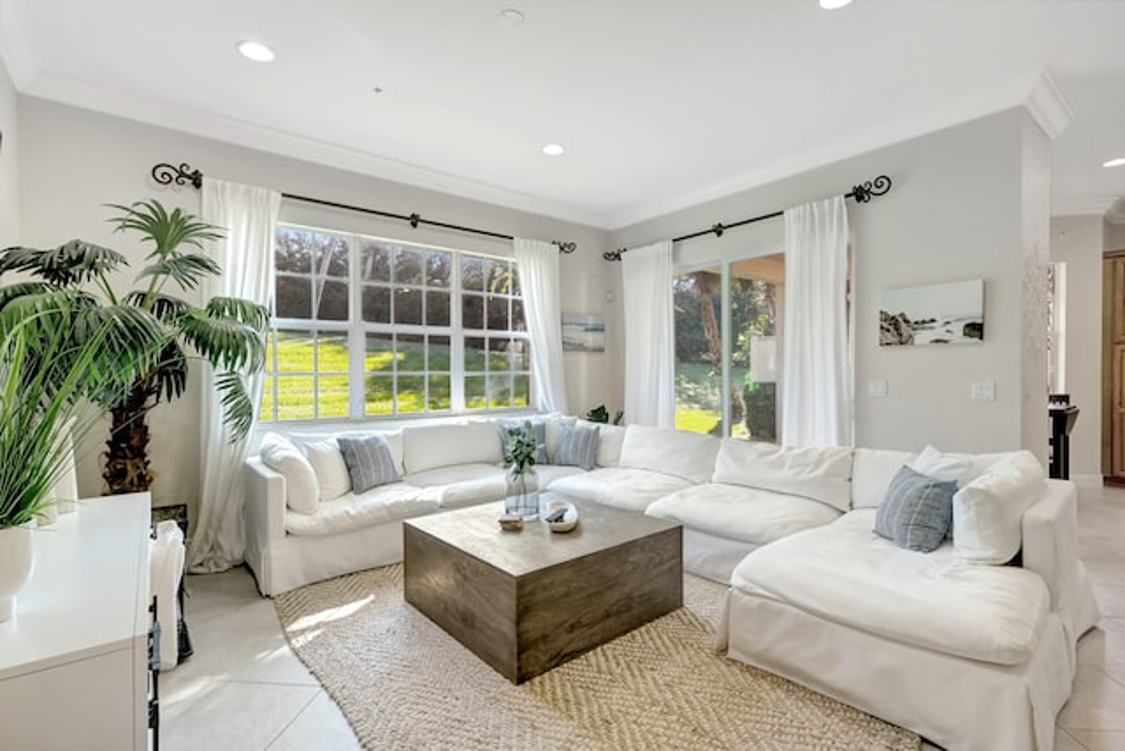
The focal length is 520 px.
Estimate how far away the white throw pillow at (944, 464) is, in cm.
242.2
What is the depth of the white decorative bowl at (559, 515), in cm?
251.8
